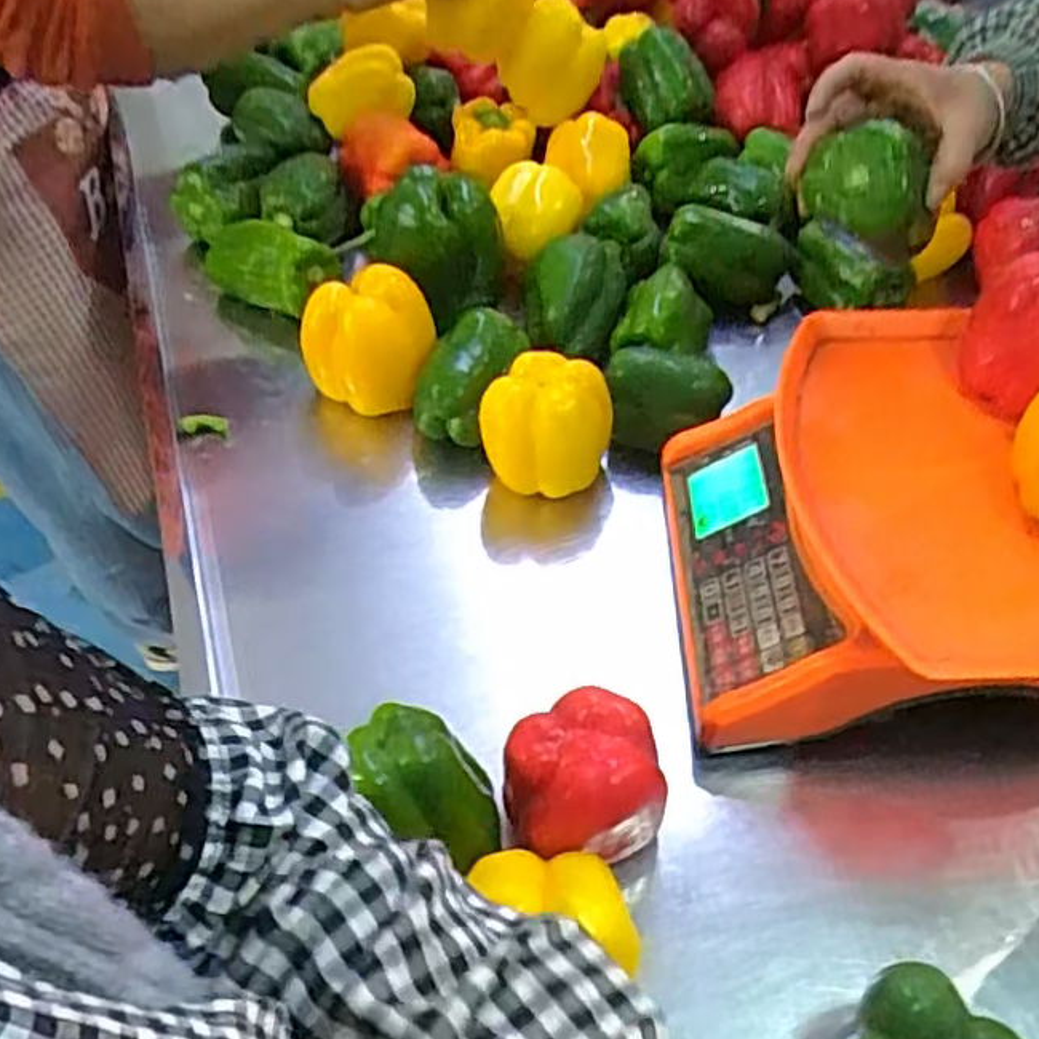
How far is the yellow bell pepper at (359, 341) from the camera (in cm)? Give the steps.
Edges: (368, 264), (368, 418)
Actual span ≈ 11.7 cm
Apparent span = 418 - 264 = 154 px
Focal length ≈ 980 px
Depth = focal length × actual span / apparent span = 980 × 11.7 / 154 = 74.5 cm
